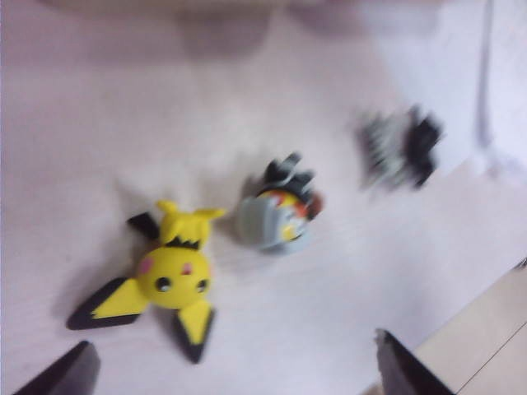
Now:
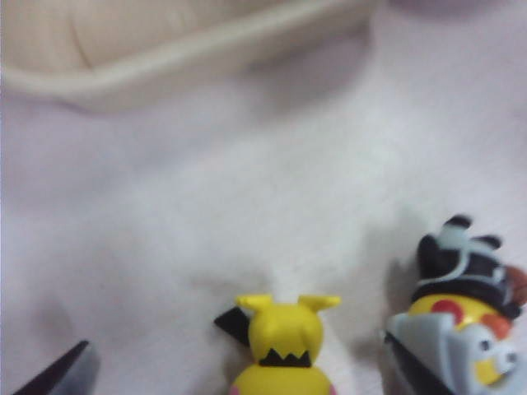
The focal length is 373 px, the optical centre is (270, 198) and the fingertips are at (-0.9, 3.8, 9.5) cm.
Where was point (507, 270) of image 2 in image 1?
[313, 191]
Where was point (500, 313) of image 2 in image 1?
[302, 207]
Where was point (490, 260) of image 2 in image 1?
[304, 180]
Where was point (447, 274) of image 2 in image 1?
[279, 181]
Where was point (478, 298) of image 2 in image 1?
[292, 194]
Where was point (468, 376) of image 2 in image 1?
[277, 232]
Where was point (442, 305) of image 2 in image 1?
[273, 195]
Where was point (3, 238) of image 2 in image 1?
out of view
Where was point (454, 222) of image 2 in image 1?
[290, 159]
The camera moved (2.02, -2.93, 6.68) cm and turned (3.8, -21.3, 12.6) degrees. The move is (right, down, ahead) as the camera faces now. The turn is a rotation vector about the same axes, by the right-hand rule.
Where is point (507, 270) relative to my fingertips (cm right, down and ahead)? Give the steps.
Same point in image 1: (313, 191)
Lens distortion: small
Corrected for the turn = (313, 191) rotated by (-3.8, 21.3, -12.6) degrees = (466, 190)
Disparity in y = 190 − 270 = -80 px
Pixels from centre = 190 − 198 = -8 px
Depth = (focal length × move down − pixels from centre × move ahead) ÷ disparity = (373 × (-2.93) − (-8) × 6.68) ÷ (-80) = (-1092.89 − (-53.44)) ÷ (-80) = -1039.45 ÷ (-80) = 13.0 cm
Right of the camera = (x − centre x) × depth ÷ focal length = (507 − 270) × 13.0 ÷ 373 = 8.3 cm
Down from the camera = (y − centre y) × depth ÷ focal length = (270 − 198) × 13.0 ÷ 373 = 2.5 cm
From the fingertips = (right, down, depth) − fingertips = (8.3, 2.5, 13.0) − (-0.9, 3.8, 9.5) = (9.2, -1.3, 3.5) cm
Is that point where the fingertips would close? no
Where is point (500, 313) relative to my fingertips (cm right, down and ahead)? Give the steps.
Same point in image 1: (302, 207)
Lens distortion: small
Corrected for the turn = (302, 207) rotated by (-3.8, 21.3, -12.6) degrees = (457, 210)
Disparity in y = 210 − 313 = -103 px
Pixels from centre = 210 − 198 = 12 px
Depth = (focal length × move down − pixels from centre × move ahead) ÷ disparity = (373 × (-2.93) − 12 × 6.68) ÷ (-103) = (-1092.89 − 80.16) ÷ (-103) = -1173.05 ÷ (-103) = 11.4 cm
Right of the camera = (x − centre x) × depth ÷ focal length = (500 − 270) × 11.4 ÷ 373 = 7.0 cm
Down from the camera = (y − centre y) × depth ÷ focal length = (313 − 198) × 11.4 ÷ 373 = 3.5 cm
From the fingertips = (right, down, depth) − fingertips = (7.0, 3.5, 11.4) − (-0.9, 3.8, 9.5) = (7.9, -0.3, 1.9) cm
Is that point where the fingertips would close? no
